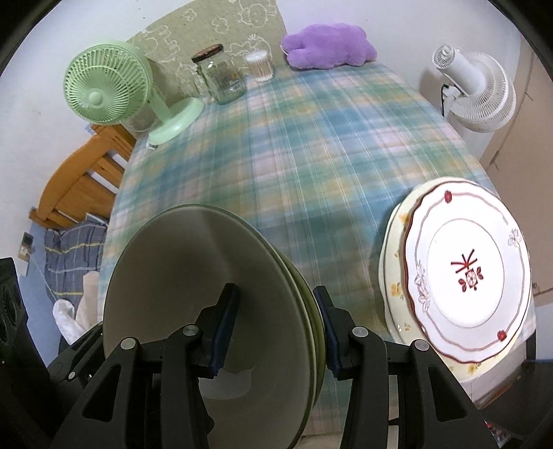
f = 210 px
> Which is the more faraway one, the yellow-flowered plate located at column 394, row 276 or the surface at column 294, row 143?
The surface at column 294, row 143.
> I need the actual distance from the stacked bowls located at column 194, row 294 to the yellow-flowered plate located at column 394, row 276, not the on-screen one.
154mm.
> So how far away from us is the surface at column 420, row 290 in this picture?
139mm.
